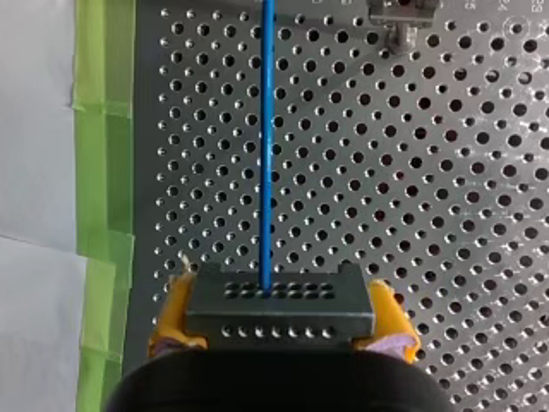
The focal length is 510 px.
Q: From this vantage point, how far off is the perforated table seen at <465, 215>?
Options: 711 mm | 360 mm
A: 360 mm
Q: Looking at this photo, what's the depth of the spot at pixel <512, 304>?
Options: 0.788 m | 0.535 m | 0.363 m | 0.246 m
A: 0.363 m
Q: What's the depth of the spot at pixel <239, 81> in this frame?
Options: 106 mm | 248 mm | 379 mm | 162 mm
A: 379 mm
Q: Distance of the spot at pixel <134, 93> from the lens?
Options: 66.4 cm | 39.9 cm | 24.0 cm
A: 39.9 cm
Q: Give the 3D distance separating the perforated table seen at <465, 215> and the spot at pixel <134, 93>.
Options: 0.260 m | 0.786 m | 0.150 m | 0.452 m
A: 0.260 m
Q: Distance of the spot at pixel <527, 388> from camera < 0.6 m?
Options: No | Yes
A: Yes
